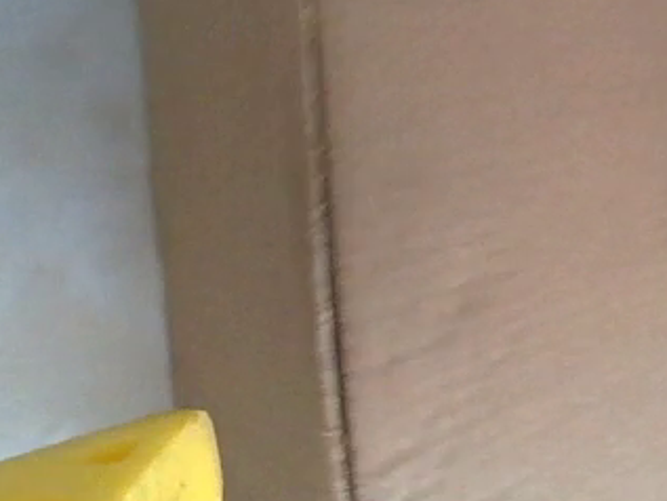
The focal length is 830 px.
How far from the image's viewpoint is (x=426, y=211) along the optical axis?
13.3cm

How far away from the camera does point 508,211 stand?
147 millimetres

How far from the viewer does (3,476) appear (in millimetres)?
82

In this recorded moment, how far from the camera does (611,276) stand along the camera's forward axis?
17.0 centimetres

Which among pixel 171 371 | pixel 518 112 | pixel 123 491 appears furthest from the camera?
pixel 171 371

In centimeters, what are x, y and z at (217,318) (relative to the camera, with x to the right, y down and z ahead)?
(-1.9, 1.1, 14.6)

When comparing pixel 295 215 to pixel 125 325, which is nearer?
pixel 295 215

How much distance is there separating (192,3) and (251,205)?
35 millimetres

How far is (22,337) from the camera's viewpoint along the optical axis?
5.90 inches

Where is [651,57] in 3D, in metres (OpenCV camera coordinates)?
(0.069, -0.042, 0.170)

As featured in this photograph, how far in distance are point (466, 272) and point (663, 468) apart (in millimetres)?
86

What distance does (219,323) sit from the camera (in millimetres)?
147

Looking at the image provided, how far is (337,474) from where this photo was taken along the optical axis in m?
0.132

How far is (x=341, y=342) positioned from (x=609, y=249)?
7.0 cm

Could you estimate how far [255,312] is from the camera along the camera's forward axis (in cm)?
13.6

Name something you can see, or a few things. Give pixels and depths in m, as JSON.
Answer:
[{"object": "box", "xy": [512, 234], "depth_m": 0.148}]

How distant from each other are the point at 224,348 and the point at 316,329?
0.028 metres

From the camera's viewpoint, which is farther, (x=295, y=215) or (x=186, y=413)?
(x=295, y=215)
